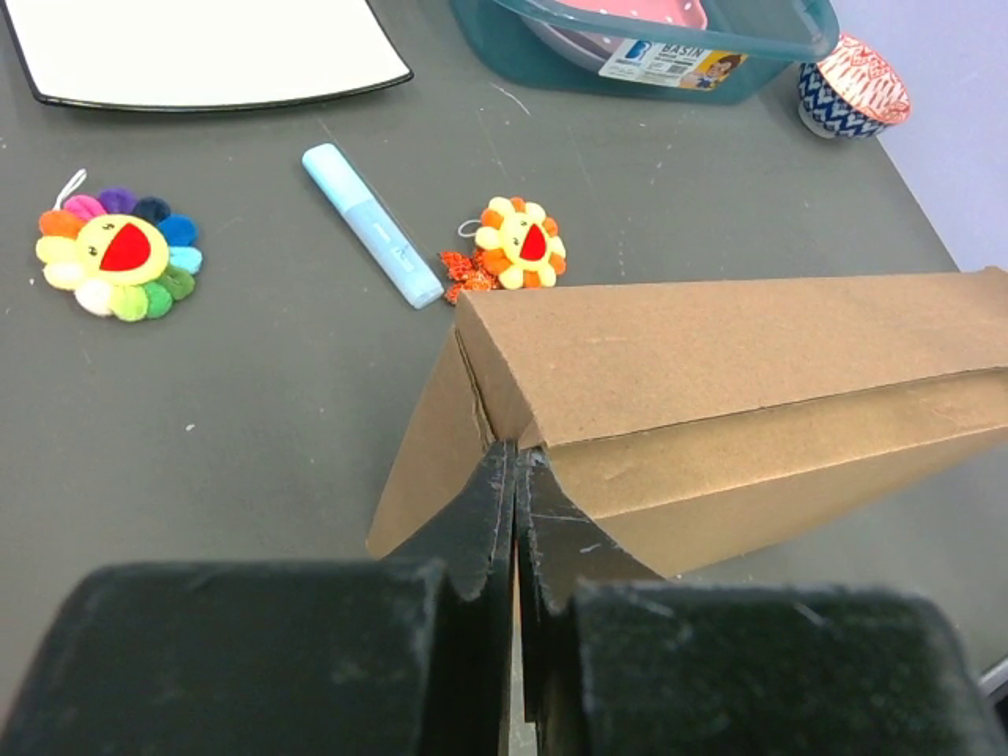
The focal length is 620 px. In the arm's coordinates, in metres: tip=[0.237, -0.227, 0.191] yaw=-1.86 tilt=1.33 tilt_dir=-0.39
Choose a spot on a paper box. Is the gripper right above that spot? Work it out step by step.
Paper box: pixel (753, 426)
Where the gripper would land: (515, 458)
Gap right in the picture ≈ 0.075 m
Gap up in the picture ≈ 0.019 m
Picture right, in the arm's axes = (cos(yaw), sin(yaw)) = (cos(-1.86), sin(-1.86)) = (-0.285, -0.958)
Picture up, in the arm's axes = (-sin(yaw), cos(yaw)) = (0.958, -0.285)
Move = gap right · picture right + gap up · picture up = 0.075 · (-0.285, -0.958) + 0.019 · (0.958, -0.285) = (-0.003, -0.077) m
Target = tip + move = (0.237, -0.227) + (-0.003, -0.077) = (0.234, -0.304) m
Length of the move = √((-0.003)² + (-0.077)²) = 0.077 m
Lined up (within 0.02 m)? 0.077 ≥ 0.02, so no
